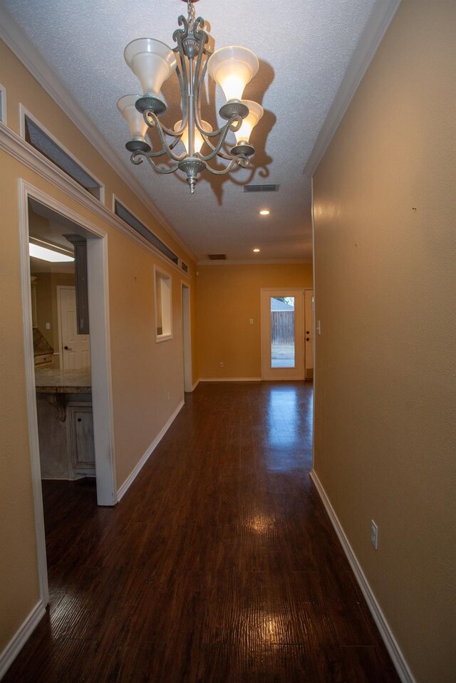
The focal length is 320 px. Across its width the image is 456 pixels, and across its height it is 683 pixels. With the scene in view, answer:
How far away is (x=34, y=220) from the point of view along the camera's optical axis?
12.0ft

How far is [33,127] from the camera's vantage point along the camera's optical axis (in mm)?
1548

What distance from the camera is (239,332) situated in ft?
23.4

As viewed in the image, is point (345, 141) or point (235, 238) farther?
point (235, 238)

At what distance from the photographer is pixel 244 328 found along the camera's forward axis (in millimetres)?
7129

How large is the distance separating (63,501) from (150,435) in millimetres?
1066

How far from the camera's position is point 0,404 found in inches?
50.6

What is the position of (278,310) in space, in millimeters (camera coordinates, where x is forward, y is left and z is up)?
(7133, -1142, 687)

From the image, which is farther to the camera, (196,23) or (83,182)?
(83,182)

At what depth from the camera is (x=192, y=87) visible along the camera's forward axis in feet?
4.10

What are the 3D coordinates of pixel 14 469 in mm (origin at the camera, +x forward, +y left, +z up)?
(1368, 918, -552)

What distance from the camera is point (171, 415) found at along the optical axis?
450 cm

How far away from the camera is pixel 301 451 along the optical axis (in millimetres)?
3400

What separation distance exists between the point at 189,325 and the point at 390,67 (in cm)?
510

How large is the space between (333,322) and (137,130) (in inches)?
61.8

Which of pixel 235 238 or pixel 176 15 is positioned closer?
pixel 176 15

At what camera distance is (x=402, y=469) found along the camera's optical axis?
1.23 meters

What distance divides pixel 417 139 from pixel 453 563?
1346mm

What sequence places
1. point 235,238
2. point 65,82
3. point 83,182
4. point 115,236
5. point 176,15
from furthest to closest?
1. point 235,238
2. point 115,236
3. point 83,182
4. point 65,82
5. point 176,15

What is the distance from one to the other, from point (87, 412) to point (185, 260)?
375 cm

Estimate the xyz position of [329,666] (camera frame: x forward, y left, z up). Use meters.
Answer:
(1.28, -0.41, -1.31)

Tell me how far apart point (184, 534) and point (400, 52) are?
2704 millimetres

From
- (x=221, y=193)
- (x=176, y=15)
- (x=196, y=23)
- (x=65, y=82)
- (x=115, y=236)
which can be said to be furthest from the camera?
(x=221, y=193)
